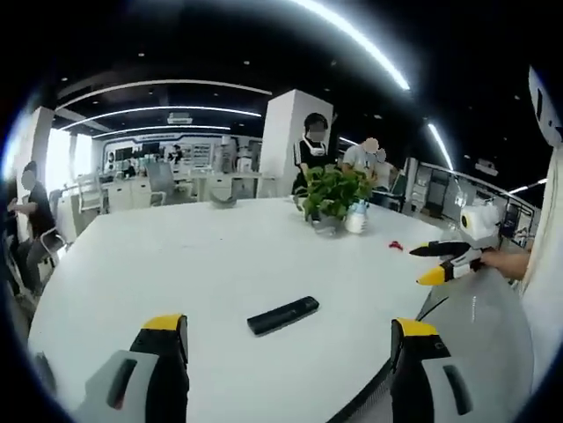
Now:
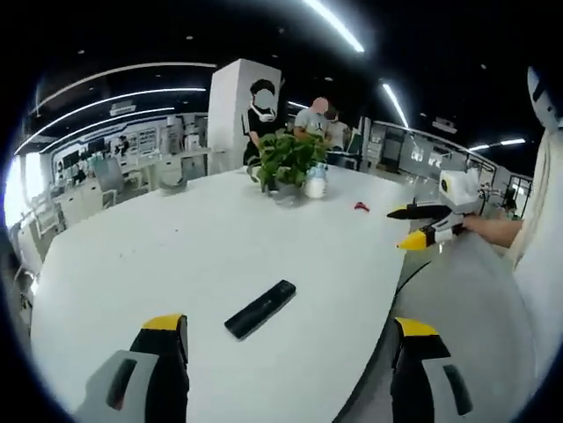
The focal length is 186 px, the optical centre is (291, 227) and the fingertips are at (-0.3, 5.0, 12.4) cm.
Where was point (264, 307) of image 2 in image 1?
[287, 314]
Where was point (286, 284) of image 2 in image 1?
[311, 300]
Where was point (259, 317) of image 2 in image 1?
[280, 321]
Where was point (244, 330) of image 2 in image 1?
[264, 329]
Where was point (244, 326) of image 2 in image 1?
[264, 327]
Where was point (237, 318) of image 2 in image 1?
[259, 319]
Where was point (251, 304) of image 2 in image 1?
[275, 309]
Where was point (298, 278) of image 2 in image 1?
[323, 297]
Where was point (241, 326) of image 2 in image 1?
[261, 326]
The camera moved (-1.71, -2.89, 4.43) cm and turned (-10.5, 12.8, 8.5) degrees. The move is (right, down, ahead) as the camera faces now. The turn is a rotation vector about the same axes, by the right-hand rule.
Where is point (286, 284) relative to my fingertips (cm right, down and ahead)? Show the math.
Same point in image 1: (311, 300)
Lens distortion: too large to triangulate
Estimated depth: about 34.8 cm
Right of the camera: about -1.1 cm
Down from the camera: about 11.0 cm
Offset = (right, down, depth) - fingertips = (-1.1, 11.0, 34.8) - (-0.3, 5.0, 12.4) = (-0.8, 6.0, 22.4) cm
Between the fingers? no
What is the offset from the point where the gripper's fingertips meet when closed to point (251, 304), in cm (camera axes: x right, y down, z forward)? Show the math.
Same point in image 1: (275, 309)
Lens distortion: small
With the camera's turn undone = (275, 309) rotated by (10.5, -12.8, -8.5) degrees = (244, 278)
Parallax in y = 278 - 304 = -26 px
Pixels from centre = 278 - 227 = 51 px
Depth = (focal length * move down - pixels from centre * move ahead) / parallax = (186 * (-2.89) - 51 * 4.43) / (-26) = (-537.54 - 225.93) / (-26) = -763.47 / (-26) = 29.4 cm
Right of the camera: about -6.9 cm
Down from the camera: about 13.1 cm
Offset = (right, down, depth) - fingertips = (-6.9, 13.1, 29.4) - (-0.3, 5.0, 12.4) = (-6.6, 8.1, 17.0) cm
Between the fingers? no
